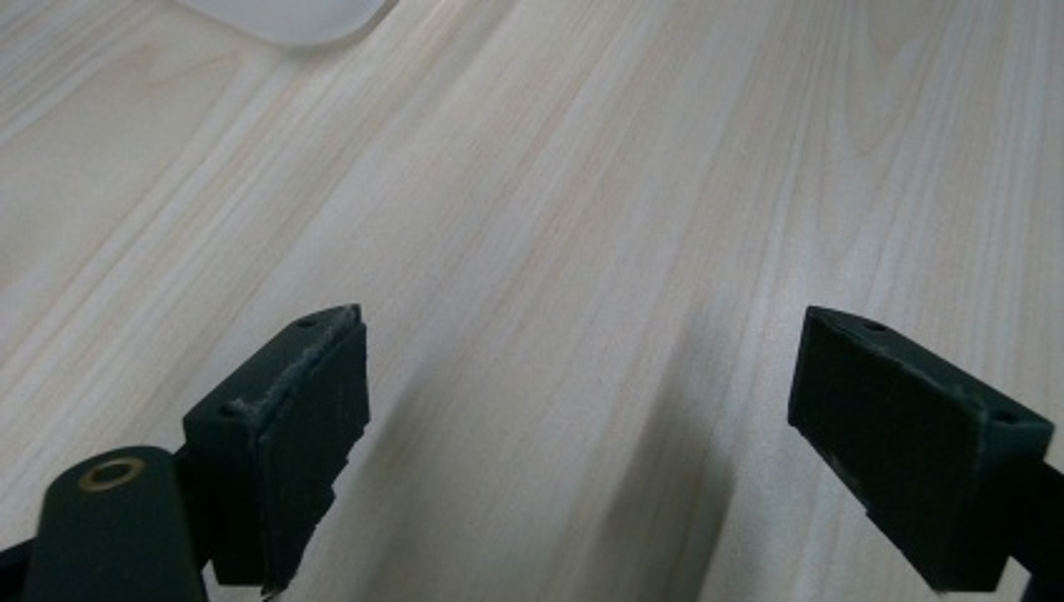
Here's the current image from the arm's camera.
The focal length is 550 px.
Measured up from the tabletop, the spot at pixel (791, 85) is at 0.0 centimeters.
